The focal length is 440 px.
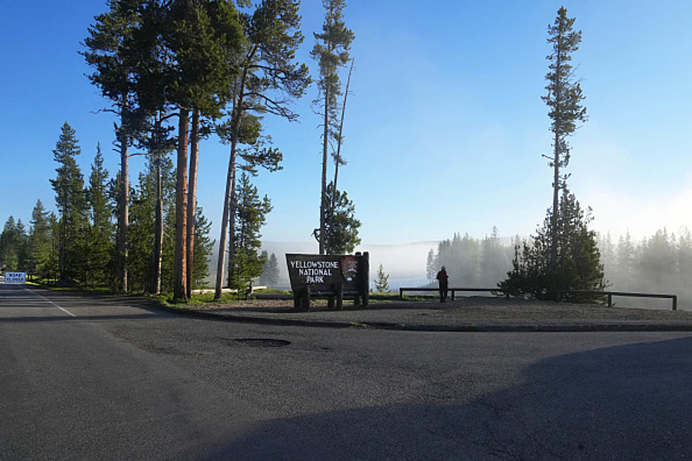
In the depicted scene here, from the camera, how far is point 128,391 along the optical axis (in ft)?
18.5

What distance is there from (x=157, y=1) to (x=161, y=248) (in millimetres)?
14705

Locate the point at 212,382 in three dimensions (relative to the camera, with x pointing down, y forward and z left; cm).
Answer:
(212, 615, 187)

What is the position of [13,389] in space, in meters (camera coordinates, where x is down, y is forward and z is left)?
(2.06, 5.71, 4.30)

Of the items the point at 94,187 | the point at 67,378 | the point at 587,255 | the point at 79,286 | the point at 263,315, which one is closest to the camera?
the point at 67,378

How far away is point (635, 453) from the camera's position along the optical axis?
12.1 ft

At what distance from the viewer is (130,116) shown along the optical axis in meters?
25.4

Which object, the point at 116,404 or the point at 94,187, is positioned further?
the point at 94,187

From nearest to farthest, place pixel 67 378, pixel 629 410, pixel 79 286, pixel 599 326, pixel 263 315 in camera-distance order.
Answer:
pixel 629 410
pixel 67 378
pixel 599 326
pixel 263 315
pixel 79 286

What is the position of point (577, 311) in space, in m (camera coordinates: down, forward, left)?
(3.08, 16.75, -8.81)

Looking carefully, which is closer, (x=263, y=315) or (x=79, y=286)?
(x=263, y=315)

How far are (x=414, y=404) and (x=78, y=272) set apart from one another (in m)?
42.5

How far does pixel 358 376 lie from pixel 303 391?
1101 mm

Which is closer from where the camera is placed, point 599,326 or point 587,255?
point 599,326

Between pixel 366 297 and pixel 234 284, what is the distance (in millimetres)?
15595

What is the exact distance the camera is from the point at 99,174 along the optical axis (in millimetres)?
63281

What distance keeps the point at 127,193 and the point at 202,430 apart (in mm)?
29275

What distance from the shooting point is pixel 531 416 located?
4.64 metres

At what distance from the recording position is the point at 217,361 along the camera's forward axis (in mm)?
7582

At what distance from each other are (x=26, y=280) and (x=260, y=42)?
75389 mm

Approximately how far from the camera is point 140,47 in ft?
63.9

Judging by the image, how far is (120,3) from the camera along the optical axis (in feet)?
63.6

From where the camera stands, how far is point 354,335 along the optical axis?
35.0ft
